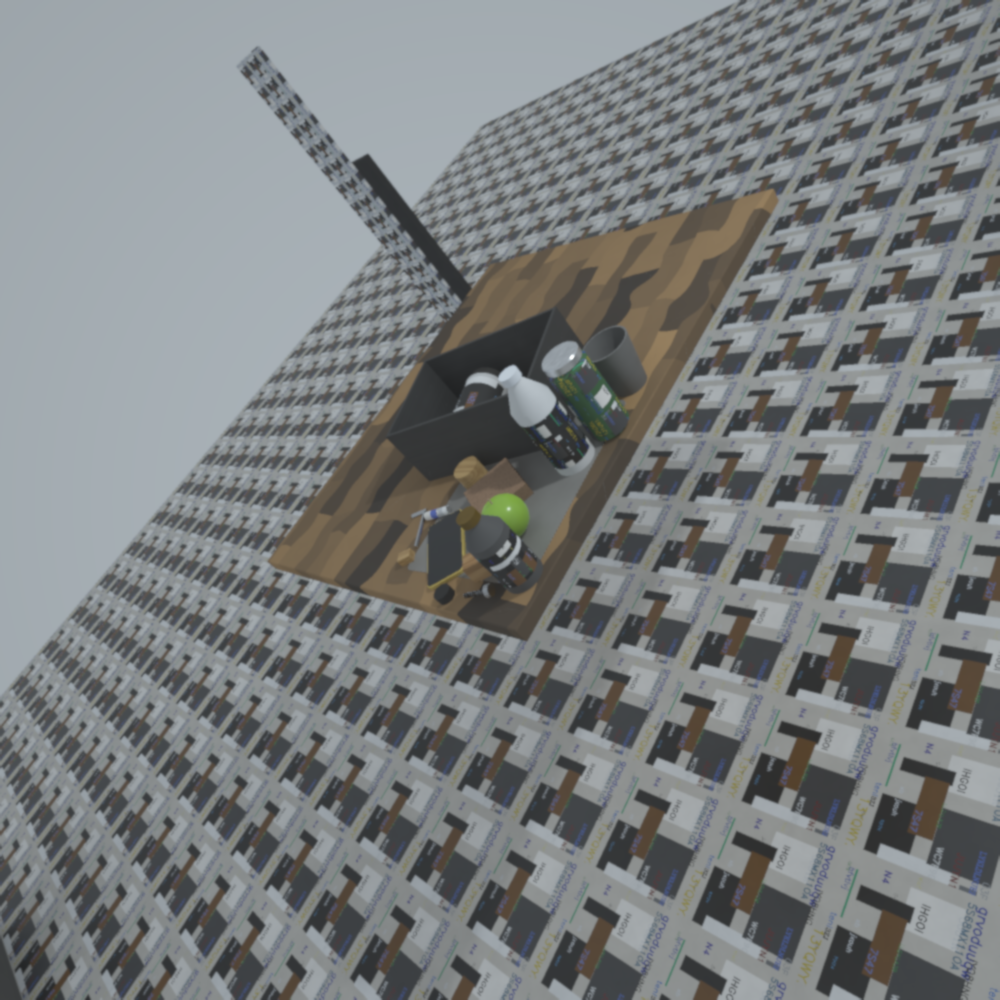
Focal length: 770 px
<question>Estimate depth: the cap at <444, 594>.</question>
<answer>1119 mm</answer>
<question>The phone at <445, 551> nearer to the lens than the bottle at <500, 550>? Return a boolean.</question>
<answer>false</answer>
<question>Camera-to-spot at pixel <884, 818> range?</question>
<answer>1421 mm</answer>
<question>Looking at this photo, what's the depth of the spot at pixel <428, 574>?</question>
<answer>1186 mm</answer>
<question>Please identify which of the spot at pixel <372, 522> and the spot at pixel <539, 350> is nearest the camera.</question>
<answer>the spot at pixel <539, 350></answer>
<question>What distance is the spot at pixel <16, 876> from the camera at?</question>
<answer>3161 mm</answer>
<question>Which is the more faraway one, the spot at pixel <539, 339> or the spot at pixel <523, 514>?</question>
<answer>the spot at pixel <539, 339></answer>
